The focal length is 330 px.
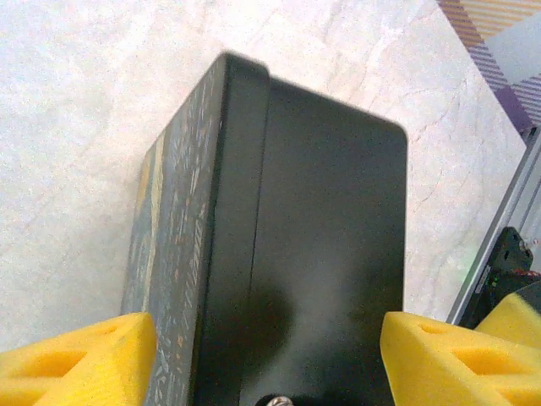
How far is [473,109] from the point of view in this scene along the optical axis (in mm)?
462

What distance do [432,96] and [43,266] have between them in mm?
455

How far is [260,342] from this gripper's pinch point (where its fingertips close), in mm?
10

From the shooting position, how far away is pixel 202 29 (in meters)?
0.29

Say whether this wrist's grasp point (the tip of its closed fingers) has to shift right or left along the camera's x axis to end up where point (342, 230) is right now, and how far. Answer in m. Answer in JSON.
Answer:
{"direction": "right", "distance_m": 0.027}

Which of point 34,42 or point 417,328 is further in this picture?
point 34,42

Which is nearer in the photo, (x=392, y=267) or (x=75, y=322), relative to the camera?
(x=392, y=267)

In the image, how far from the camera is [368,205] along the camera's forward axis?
0.13 metres

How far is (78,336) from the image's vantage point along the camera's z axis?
7.5 cm

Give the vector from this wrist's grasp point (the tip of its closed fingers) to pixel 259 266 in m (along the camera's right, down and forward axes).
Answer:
(-0.003, -0.016, 0.010)

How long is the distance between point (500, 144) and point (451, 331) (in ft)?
1.71

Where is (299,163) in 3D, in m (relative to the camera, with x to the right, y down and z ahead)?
(0.012, -0.014, 0.113)

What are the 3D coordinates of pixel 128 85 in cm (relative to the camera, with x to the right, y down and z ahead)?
(-10.9, -9.3, 26.0)

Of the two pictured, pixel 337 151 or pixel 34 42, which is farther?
pixel 34 42

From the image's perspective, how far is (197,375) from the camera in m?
0.09

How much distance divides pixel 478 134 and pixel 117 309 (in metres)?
0.49

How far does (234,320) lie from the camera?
0.10 meters

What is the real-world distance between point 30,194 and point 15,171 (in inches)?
0.69

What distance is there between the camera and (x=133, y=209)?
0.833ft

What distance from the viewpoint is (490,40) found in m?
0.51

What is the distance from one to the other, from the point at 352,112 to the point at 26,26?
0.25 m

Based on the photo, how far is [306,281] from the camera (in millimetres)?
110

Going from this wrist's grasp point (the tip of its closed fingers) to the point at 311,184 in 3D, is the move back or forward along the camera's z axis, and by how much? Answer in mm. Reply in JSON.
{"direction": "forward", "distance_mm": 22}

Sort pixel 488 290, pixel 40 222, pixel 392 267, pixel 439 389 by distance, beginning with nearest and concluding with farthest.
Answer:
1. pixel 439 389
2. pixel 392 267
3. pixel 40 222
4. pixel 488 290

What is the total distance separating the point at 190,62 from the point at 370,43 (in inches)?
8.72

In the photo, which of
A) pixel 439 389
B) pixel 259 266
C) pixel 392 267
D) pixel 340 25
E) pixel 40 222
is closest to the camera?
pixel 439 389

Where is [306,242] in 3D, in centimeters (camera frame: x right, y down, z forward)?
(1.4, 1.3, 11.1)
